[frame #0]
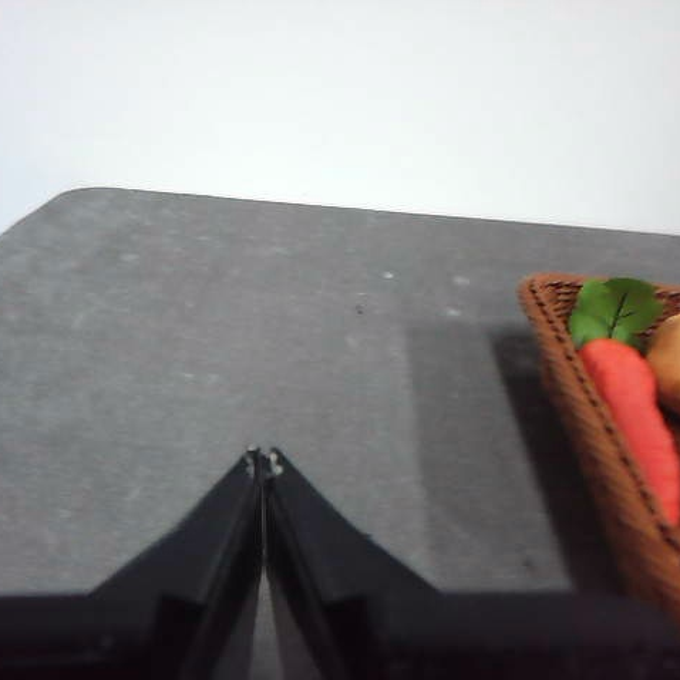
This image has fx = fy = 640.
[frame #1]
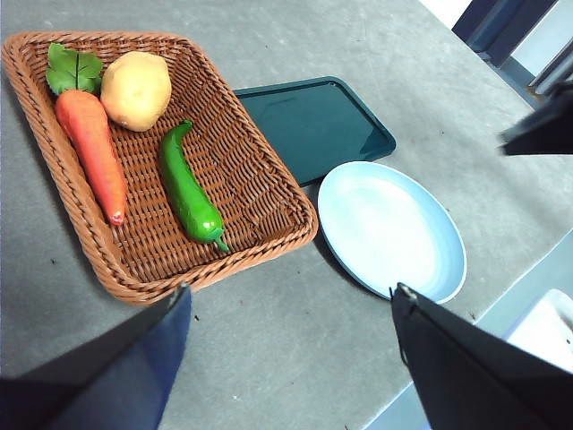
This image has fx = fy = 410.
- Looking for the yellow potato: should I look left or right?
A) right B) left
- B)
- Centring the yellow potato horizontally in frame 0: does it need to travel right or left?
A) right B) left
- B)
